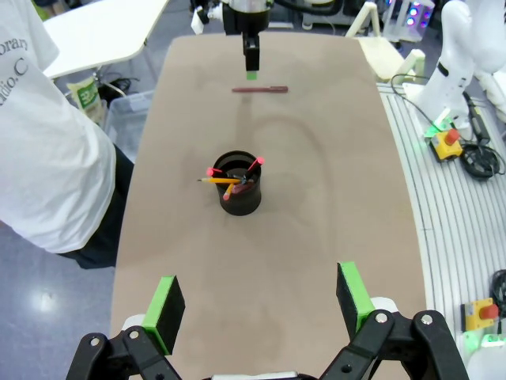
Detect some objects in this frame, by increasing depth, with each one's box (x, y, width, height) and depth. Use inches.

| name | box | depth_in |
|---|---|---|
| red pen | [206, 167, 22, 11] | 18.4 |
| red pen | [242, 157, 23, 27] | 18.4 |
| yellow emergency stop box | [461, 298, 34, 33] | 20.1 |
| white table | [378, 84, 128, 279] | 26.5 |
| red pen | [232, 86, 57, 7] | 27.2 |
| yellow emergency stop box | [431, 131, 32, 31] | 28.0 |
| white table | [44, 0, 124, 78] | 34.7 |
| green and white bag | [67, 77, 37, 48] | 60.2 |
| clear plastic bin | [104, 91, 49, 71] | 72.3 |

